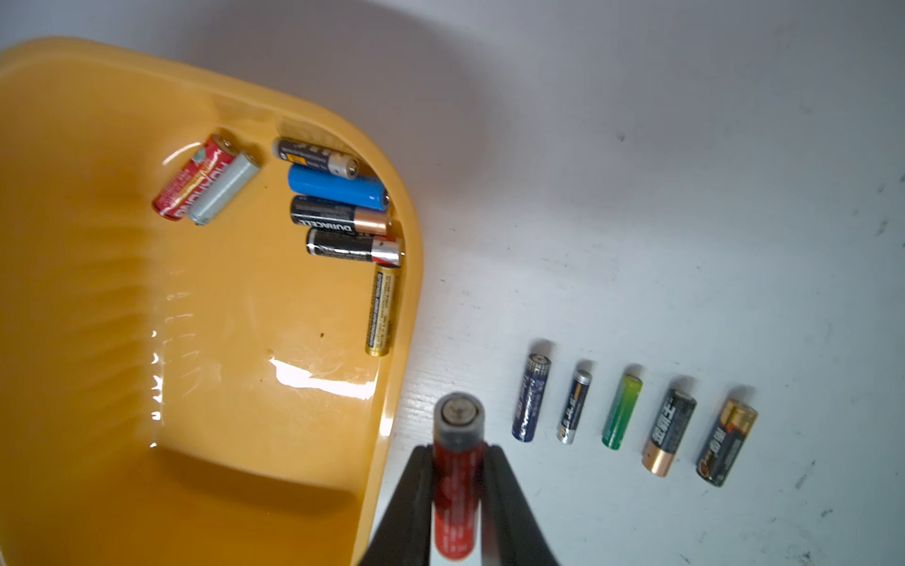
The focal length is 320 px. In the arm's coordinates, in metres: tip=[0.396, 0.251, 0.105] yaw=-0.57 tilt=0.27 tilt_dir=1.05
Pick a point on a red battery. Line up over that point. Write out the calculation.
Red battery: at (458, 424)
Going straight down, the gripper lands at: (453, 462)
Gap right in the picture ≈ 0.001 m
Gap up in the picture ≈ 0.019 m
Picture right, in the arm's axes = (cos(yaw), sin(yaw)) = (cos(-0.57), sin(-0.57)) = (0.842, -0.540)
Picture up, in the arm's axes = (-sin(yaw), cos(yaw)) = (0.540, 0.842)
Move = gap right × picture right + gap up × picture up = 0.001 × (0.842, -0.540) + 0.019 × (0.540, 0.842) = (0.011, 0.015) m
Goal = tip + move = (0.396, 0.251) + (0.011, 0.015) = (0.407, 0.266) m
Distance to move = √(0.011² + 0.015²) = 0.019 m
Lined up to begin with (within 0.02 m)? 0.019 < 0.02, so yes
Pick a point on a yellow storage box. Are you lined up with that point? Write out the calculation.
Yellow storage box: at (122, 342)
Going straight down, the gripper lands at: (453, 462)
Gap right in the picture ≈ -0.180 m
Gap up in the picture ≈ 0.002 m
Picture right, in the arm's axes = (cos(yaw), sin(yaw)) = (cos(-0.57), sin(-0.57)) = (0.842, -0.540)
Picture up, in the arm's axes = (-sin(yaw), cos(yaw)) = (0.540, 0.842)
Move = gap right × picture right + gap up × picture up = -0.180 × (0.842, -0.540) + 0.002 × (0.540, 0.842) = (-0.150, 0.099) m
Goal = tip + move = (0.396, 0.251) + (-0.150, 0.099) = (0.246, 0.350) m
Distance to move = √((-0.150)² + 0.099²) = 0.180 m
Lined up (within 0.02 m)? 0.180 ≥ 0.02, so no
